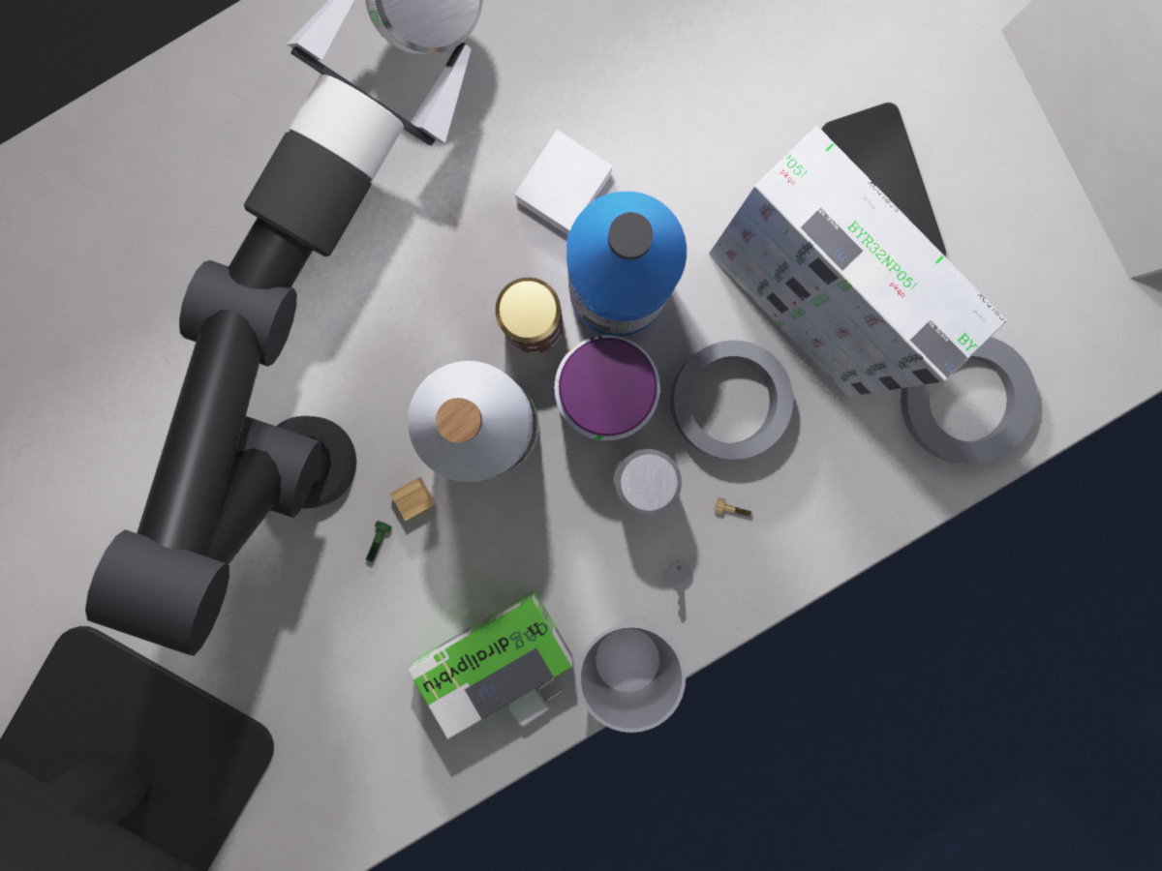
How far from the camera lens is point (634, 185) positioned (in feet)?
3.88

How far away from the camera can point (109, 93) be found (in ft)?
3.88

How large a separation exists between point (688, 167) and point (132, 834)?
0.73 metres

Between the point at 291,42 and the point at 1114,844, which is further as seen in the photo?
the point at 1114,844

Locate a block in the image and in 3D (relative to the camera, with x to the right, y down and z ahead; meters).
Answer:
[563, 182], at (-0.016, -0.222, 1.147)

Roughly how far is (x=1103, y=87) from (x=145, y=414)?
2.843ft

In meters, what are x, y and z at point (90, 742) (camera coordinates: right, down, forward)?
(-0.439, 0.275, 1.171)

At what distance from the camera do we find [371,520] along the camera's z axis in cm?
118.2

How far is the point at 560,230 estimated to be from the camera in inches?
46.55

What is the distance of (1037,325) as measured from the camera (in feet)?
3.88

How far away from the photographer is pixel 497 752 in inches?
46.49

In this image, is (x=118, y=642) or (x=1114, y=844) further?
(x=1114, y=844)

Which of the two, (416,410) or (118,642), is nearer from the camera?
(416,410)

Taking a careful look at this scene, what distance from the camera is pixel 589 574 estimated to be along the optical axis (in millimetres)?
1181

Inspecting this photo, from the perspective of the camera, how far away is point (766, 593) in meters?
1.18

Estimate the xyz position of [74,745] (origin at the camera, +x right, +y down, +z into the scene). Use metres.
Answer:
(-0.454, 0.278, 1.171)

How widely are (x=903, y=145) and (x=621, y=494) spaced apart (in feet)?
1.38

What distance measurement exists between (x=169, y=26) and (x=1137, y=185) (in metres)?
0.84
